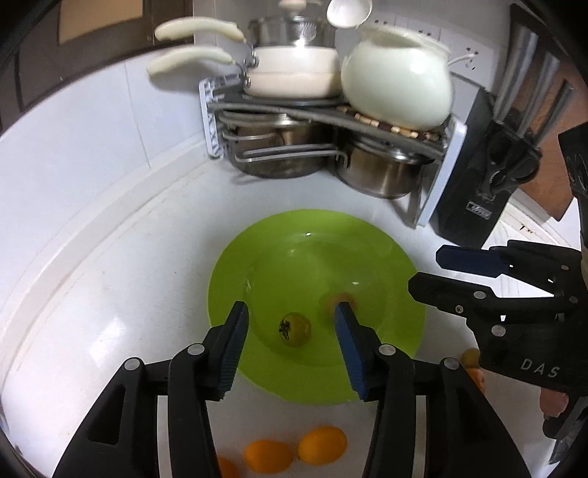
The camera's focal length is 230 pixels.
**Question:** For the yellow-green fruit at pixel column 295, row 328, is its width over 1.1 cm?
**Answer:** Yes.

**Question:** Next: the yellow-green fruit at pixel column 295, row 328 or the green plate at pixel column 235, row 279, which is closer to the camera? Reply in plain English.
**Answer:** The yellow-green fruit is closest.

